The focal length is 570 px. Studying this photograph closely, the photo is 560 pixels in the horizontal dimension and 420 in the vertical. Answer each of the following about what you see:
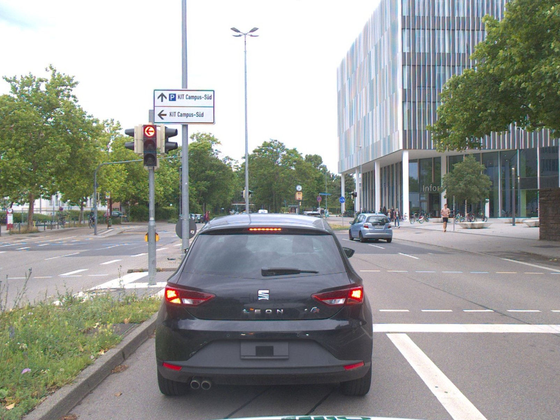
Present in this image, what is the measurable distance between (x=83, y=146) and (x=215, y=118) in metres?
32.4

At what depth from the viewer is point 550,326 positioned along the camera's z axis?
24.0ft

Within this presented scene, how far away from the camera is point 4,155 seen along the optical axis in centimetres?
4129

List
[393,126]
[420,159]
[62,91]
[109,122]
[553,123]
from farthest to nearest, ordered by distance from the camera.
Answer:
[420,159] → [109,122] → [393,126] → [62,91] → [553,123]

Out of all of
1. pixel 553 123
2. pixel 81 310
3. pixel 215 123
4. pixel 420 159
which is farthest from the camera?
pixel 420 159

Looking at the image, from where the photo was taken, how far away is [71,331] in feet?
18.9

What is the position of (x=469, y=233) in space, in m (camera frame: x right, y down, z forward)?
(11.48, 1.36, 33.91)

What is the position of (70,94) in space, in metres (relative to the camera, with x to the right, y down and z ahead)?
(-17.14, -9.00, 46.67)

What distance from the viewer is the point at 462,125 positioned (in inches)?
845

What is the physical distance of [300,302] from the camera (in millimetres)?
3991

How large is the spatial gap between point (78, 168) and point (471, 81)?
36.6 meters

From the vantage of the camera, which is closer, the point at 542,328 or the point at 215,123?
the point at 542,328

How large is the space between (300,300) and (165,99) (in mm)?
12920

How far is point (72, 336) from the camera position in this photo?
586 cm

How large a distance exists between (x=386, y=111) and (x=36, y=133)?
4198cm

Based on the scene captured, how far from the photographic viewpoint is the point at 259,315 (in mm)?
3987

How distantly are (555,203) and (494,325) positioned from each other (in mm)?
20401

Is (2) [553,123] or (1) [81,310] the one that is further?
(2) [553,123]

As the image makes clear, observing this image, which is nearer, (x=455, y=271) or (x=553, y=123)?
(x=455, y=271)

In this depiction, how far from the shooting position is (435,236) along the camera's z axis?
110 ft

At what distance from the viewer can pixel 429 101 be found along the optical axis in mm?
66021

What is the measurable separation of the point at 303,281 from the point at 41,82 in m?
48.6

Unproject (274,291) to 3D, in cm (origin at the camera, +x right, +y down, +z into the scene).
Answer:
(-4, 55, 402)
